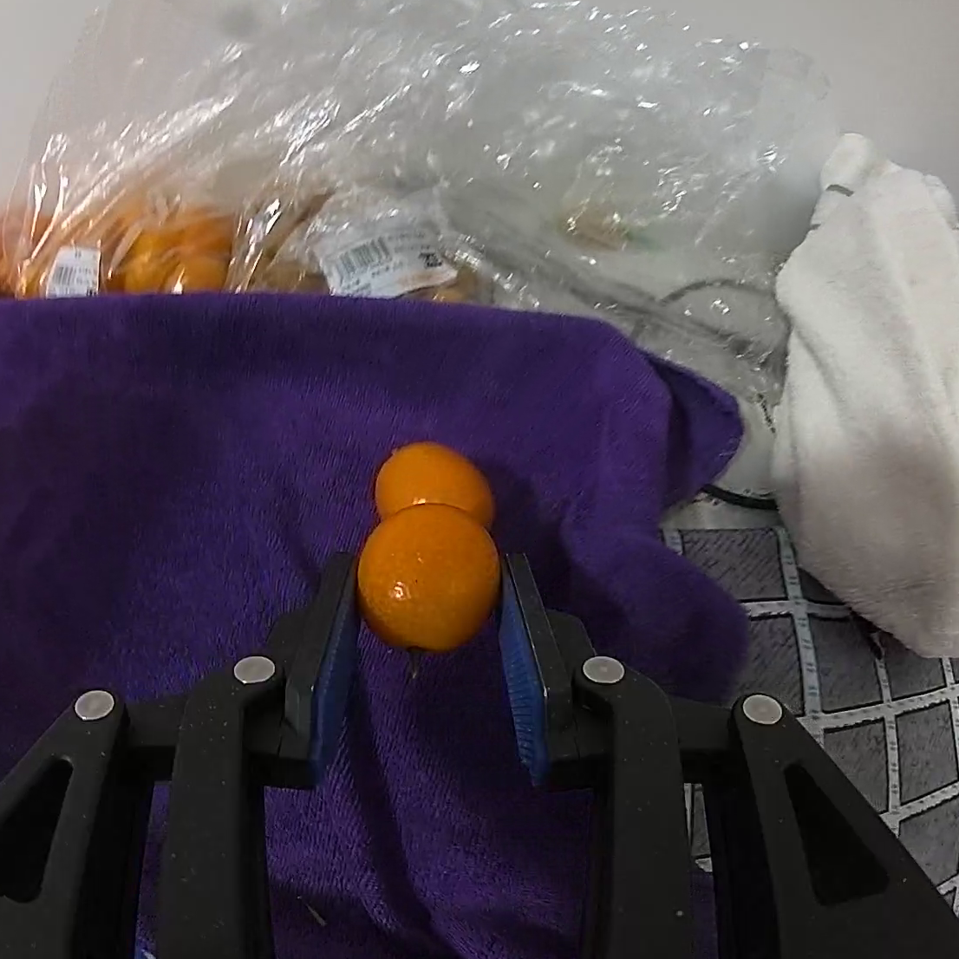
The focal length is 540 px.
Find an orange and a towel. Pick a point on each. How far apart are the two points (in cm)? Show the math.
Orange: at (429, 564), depth: about 10.1 cm
Towel: at (179, 463), depth: about 18.3 cm
Gap in the image plane: about 9.3 cm
Depth gap = 18.3 - 10.1 = 8.2 cm
Straight-line distance = sqrt(gap in the image plane^2 + depth gap^2) = sqrt(9.3^2 + 8.2^2) = 12.4 cm
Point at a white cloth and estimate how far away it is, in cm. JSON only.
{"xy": [853, 471], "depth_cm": 12.8}
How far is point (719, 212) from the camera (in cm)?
21.8
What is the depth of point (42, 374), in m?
0.210
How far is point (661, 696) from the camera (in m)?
0.068
